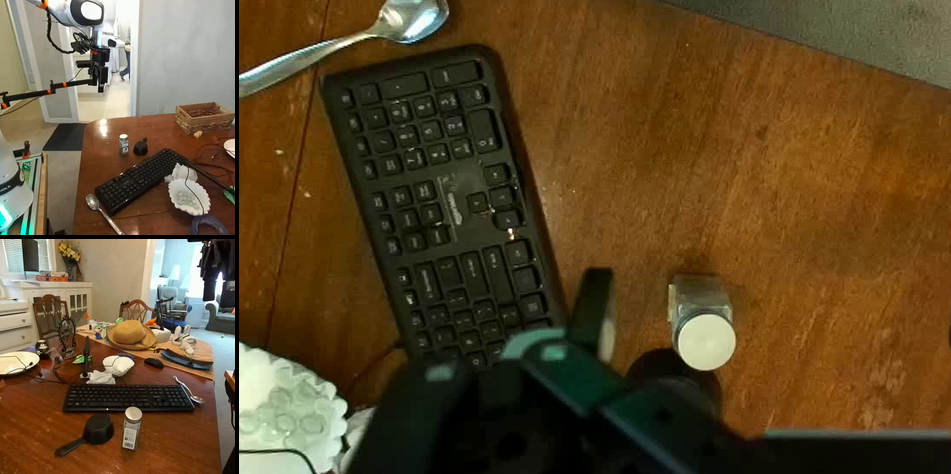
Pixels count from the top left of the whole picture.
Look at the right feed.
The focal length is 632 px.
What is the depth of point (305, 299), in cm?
54.3
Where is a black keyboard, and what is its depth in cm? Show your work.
Pixel: (450, 187)
Edge pixels: (368, 233), (532, 186)
Size in pixels = √((532 - 368)² + (233 - 186)²) = 171 px
Physical size ≈ 13.7 cm
Depth = focal length · physical size / size in pixels = 632 · 13.7 / 171 = 50.6 cm
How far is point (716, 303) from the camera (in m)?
0.470
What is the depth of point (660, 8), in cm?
50.6
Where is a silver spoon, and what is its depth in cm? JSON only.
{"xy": [412, 15], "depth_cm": 48.4}
